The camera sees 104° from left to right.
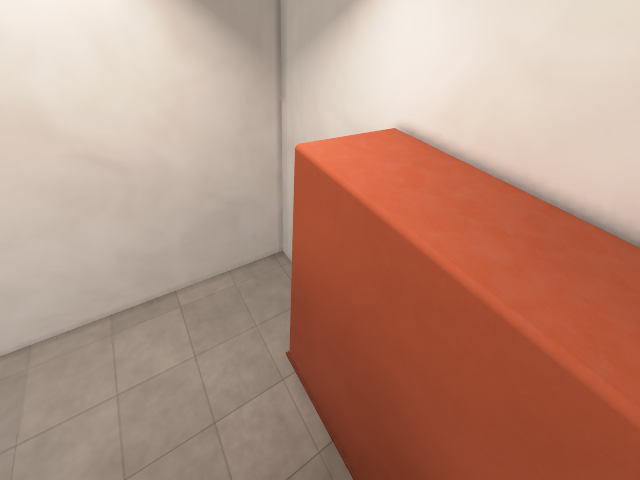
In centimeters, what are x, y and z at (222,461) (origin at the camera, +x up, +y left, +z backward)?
(-112.9, 49.7, -127.7)

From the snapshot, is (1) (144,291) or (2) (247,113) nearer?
(2) (247,113)

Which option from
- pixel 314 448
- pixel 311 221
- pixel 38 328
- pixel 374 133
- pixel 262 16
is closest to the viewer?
pixel 311 221

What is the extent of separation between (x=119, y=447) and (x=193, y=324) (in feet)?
2.272

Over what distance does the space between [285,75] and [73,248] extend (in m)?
1.513

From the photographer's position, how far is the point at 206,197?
1631mm

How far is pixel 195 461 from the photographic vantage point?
1.267m

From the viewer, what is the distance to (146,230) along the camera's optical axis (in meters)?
1.546

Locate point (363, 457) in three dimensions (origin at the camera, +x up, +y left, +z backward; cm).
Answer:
(-92.1, -18.4, -106.0)

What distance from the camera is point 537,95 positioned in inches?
22.07

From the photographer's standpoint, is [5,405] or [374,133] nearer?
[374,133]

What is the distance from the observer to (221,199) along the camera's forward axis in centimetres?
170.0

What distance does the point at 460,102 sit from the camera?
69.6cm

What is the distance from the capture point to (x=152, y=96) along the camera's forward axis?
1171mm

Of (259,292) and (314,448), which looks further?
(259,292)

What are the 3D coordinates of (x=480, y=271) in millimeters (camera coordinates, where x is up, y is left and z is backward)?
(-51, -258, -402)

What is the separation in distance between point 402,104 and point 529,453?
0.914 meters

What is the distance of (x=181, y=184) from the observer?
1.492m

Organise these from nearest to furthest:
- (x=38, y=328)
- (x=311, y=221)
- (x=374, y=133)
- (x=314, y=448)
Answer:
(x=311, y=221), (x=374, y=133), (x=314, y=448), (x=38, y=328)

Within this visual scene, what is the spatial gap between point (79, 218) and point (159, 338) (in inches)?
34.76

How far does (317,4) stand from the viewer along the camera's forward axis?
3.358ft

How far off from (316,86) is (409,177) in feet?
2.802

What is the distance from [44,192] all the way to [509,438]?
1.851 meters
